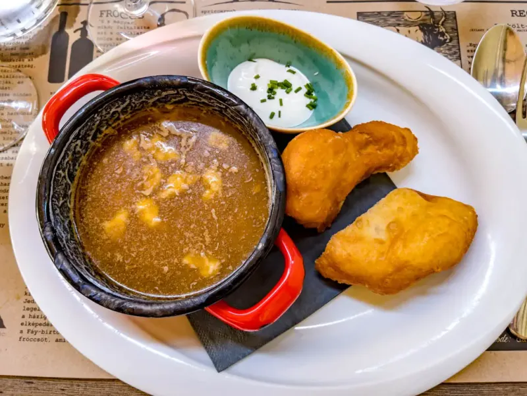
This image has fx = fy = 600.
(1) Could you tell me how long the teal ceramic bowl is in the real world? Answer in a sentence.
Solution: I'd guess 3.9 in.
(2) How far into the scene is the black pot rim, counting from the camera? Answer in a sentence.
Solution: The black pot rim sits about 11.8 in away.
(3) Need to know how long the fried dough piece at (x=399, y=242) is before moving on. Tell me briefly.
Solution: 3.7 in, roughly.
(4) I'm wondering whether the fried dough piece at (x=399, y=242) is less wide than 3 in. True or false?
Solution: true
(5) In this image, is the black cast iron pot narrower than 8 in? True or false?
Solution: true
(6) Need depth of the teal ceramic bowl from the camera. Tell me briefly.
Solution: Roughly 14.8 in from the viewpoint.
